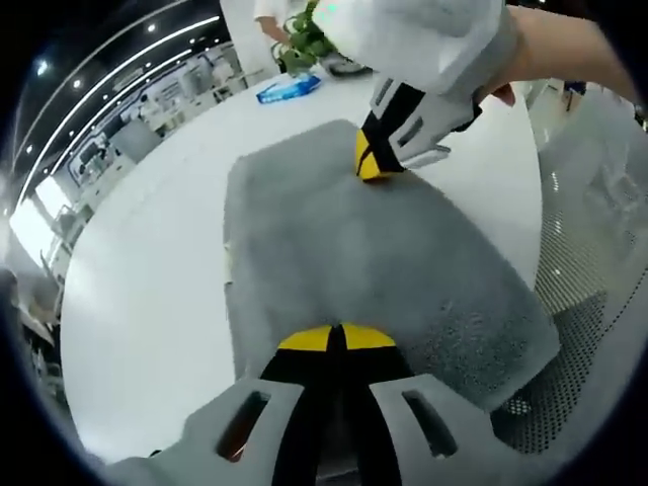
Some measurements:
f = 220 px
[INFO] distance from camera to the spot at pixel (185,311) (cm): 14.8
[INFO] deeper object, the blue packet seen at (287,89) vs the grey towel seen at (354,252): blue packet
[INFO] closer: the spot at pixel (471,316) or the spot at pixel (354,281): spot at pixel (471,316)
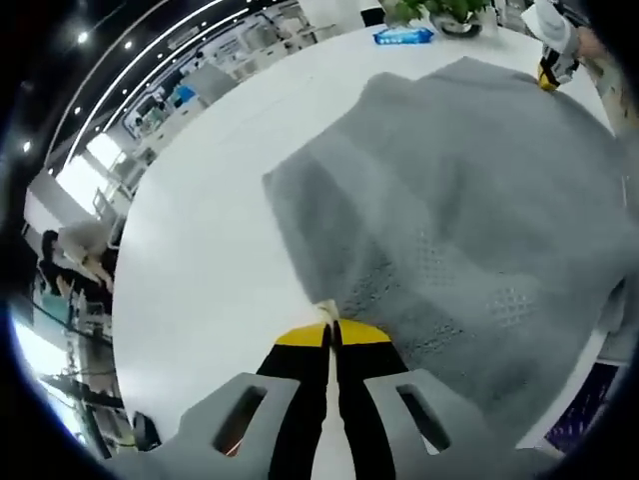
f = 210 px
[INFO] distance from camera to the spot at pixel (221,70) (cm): 119.2
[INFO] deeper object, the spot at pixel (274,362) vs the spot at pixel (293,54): spot at pixel (293,54)
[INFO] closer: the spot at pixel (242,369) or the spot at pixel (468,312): spot at pixel (468,312)
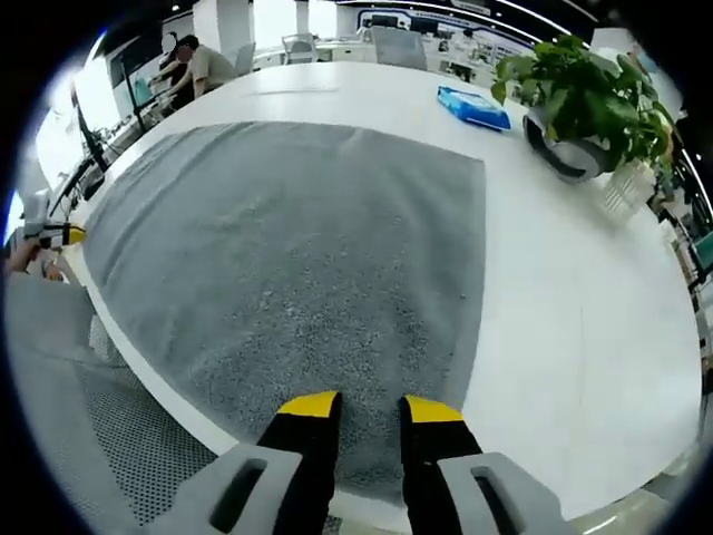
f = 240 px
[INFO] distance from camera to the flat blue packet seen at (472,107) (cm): 30.3
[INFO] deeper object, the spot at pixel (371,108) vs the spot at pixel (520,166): spot at pixel (371,108)
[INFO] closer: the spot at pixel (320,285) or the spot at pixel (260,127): spot at pixel (320,285)
